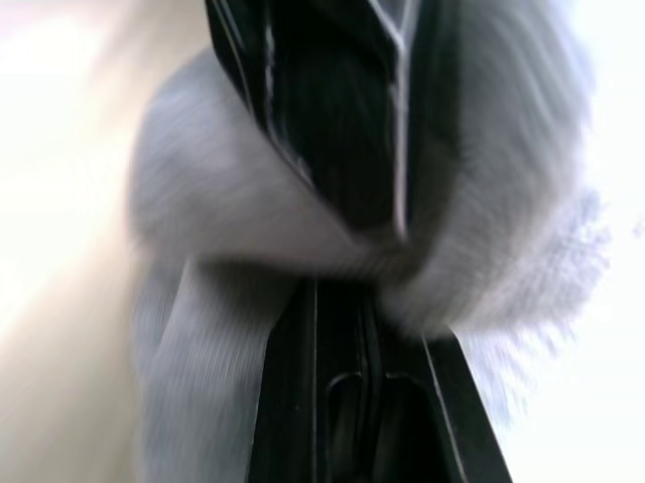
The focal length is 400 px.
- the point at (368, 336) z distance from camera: 2.5 inches.
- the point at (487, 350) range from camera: 3.1 inches.
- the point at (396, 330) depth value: 2.5 inches.
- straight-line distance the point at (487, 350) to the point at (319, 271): 1.5 inches.
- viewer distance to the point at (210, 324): 3.3 inches.
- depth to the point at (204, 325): 3.3 inches.
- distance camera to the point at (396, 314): 2.6 inches.
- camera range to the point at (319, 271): 2.8 inches.
